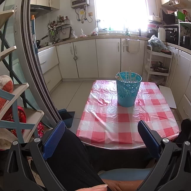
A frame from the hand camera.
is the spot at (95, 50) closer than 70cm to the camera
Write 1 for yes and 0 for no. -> 0
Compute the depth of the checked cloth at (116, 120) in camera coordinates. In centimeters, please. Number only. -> 40.6
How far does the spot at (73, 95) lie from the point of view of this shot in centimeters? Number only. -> 135.2
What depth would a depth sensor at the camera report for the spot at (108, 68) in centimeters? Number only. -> 140.4
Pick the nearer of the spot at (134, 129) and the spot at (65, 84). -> spot at (134, 129)
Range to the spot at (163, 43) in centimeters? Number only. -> 74.6
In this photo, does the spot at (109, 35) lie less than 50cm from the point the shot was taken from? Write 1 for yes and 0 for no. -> 0
